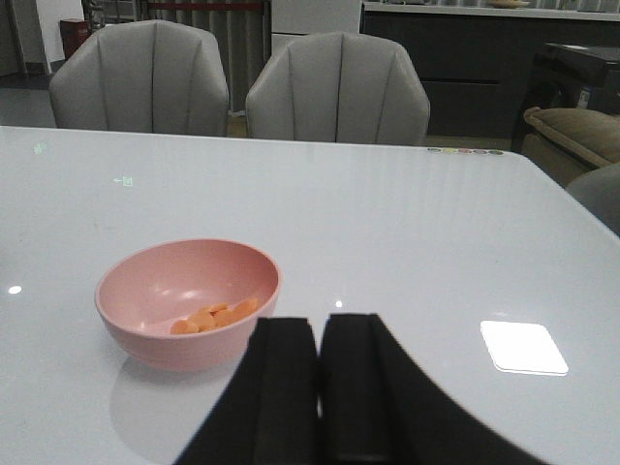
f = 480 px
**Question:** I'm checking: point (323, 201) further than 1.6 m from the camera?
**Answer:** no

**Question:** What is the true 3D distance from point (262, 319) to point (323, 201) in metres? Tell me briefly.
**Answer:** distance from point (262, 319) to point (323, 201) is roughly 0.546 m

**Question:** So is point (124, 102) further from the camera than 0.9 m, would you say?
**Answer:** yes

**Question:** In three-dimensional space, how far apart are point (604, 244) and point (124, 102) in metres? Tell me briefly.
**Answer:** Straight-line distance, point (604, 244) to point (124, 102): 1.209 m.

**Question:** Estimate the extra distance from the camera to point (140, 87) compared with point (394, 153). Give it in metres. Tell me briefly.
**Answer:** With point (394, 153) set to zero depth, point (140, 87) sits at 0.474 m.

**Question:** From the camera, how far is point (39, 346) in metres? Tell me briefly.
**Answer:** Point (39, 346) lies at roughly 0.375 m from the camera.

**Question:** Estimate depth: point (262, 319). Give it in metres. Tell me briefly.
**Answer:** The camera sees point (262, 319) at a depth of 0.113 m.

